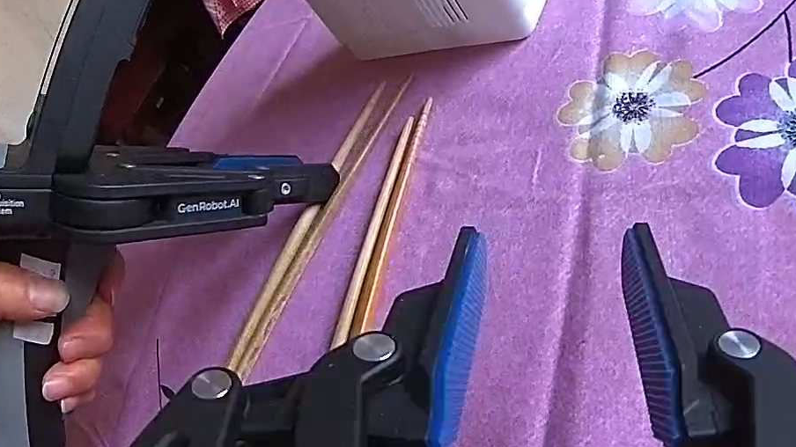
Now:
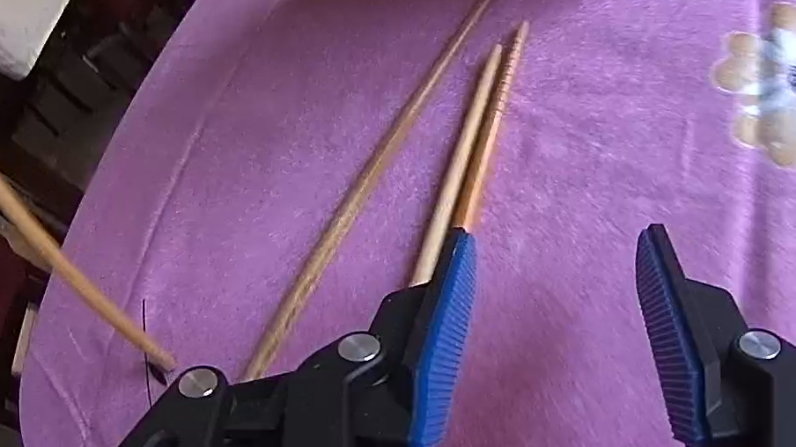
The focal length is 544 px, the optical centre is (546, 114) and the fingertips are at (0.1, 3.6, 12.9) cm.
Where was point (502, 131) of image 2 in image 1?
[412, 178]
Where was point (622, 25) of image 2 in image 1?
[498, 90]
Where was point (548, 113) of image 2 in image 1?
[443, 161]
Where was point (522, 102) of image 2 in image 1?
[427, 156]
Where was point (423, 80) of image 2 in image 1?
[359, 151]
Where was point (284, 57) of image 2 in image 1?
[259, 148]
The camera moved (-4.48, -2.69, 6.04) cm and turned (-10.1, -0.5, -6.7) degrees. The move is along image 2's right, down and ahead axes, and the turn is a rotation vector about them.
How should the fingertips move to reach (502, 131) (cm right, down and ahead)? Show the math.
In image 1: (412, 178)
Lens distortion: small
With the camera's turn undone = (412, 178) rotated by (10.1, 0.5, 6.7) degrees = (416, 66)
Shift in x = 416 - 502 = -86 px
Pixels from centre = 416 - 546 = -130 px
Depth = (focal length * move right - pixels from centre * move ahead) / shift = (544 * (-4.48) - (-130) * 6.04) / (-86) = (-2437.12 - (-785.2)) / (-86) = -1651.92 / (-86) = 19.2 cm
Right of the camera = (x - centre x) * depth / focal length = (502 - 546) * 19.2 / 544 = -1.6 cm
Down from the camera = (y - centre y) * depth / focal length = (131 - 114) * 19.2 / 544 = 0.6 cm
Offset = (right, down, depth) - fingertips = (-1.6, 0.6, 19.2) - (0.1, 3.6, 12.9) = (-1.7, -3.0, 6.3) cm
If I closed now, would that point be between the fingertips? no
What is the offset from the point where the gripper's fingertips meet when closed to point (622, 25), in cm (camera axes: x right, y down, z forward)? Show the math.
In image 1: (498, 90)
Lens distortion: small
With the camera's turn undone = (498, 90) rotated by (10.1, 0.5, 6.7) degrees = (511, -13)
Shift in x = 511 - 622 = -111 px
Pixels from centre = 511 - 546 = -35 px
Depth = (focal length * move right - pixels from centre * move ahead) / shift = (544 * (-4.48) - (-35) * 6.04) / (-111) = (-2437.12 - (-211.4)) / (-111) = -2225.72 / (-111) = 20.1 cm
Right of the camera = (x - centre x) * depth / focal length = (622 - 546) * 20.1 / 544 = 2.8 cm
Down from the camera = (y - centre y) * depth / focal length = (25 - 114) * 20.1 / 544 = -3.3 cm
Offset = (right, down, depth) - fingertips = (2.8, -3.3, 20.1) - (0.1, 3.6, 12.9) = (2.7, -6.9, 7.2) cm
If I closed now, would that point be between the fingertips? no
